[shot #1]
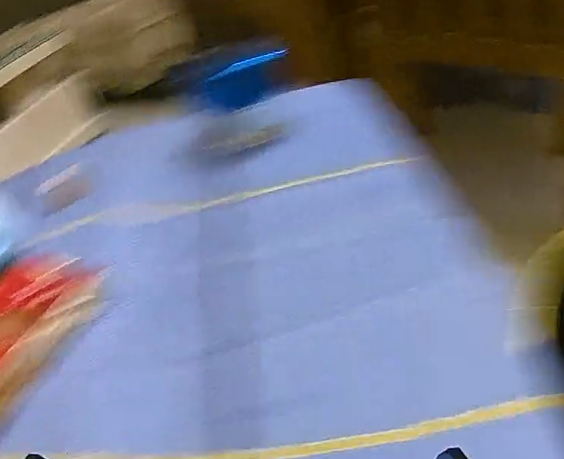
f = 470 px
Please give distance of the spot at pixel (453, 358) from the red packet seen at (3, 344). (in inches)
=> It's about 7.4 in.
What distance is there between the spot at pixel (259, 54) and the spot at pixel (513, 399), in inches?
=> Just about 9.8 in.
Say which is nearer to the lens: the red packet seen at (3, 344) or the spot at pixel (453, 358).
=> Closer: the spot at pixel (453, 358)
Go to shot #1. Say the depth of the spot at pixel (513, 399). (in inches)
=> Estimated at 5.3 in.
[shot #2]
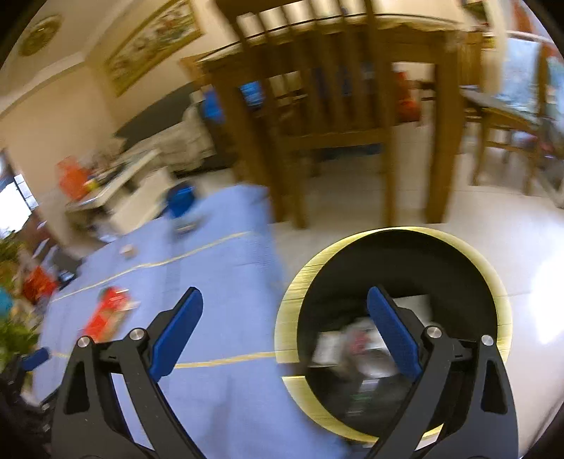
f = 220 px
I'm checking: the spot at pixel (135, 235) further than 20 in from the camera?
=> no
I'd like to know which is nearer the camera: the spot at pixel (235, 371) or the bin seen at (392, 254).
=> Pretty sure it's the spot at pixel (235, 371).
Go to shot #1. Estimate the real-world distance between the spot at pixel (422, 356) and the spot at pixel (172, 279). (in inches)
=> Just about 4.6 in.
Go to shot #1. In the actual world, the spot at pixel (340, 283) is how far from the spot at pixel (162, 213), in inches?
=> About 4.7 in.
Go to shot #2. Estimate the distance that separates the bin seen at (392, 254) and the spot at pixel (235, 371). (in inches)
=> Estimated: 9.2 in.
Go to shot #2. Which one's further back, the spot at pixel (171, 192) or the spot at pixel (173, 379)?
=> The more distant is the spot at pixel (171, 192).
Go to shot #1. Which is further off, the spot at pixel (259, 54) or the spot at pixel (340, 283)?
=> That's the spot at pixel (259, 54).
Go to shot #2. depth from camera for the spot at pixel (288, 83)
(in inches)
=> I'd estimate 21.8 in.
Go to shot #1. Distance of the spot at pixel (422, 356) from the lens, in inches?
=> Estimated at 6.1 in.
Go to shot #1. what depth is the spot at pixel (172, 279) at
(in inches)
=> I'd estimate 8.4 in.
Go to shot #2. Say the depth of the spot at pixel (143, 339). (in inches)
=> 2.5 in, roughly.
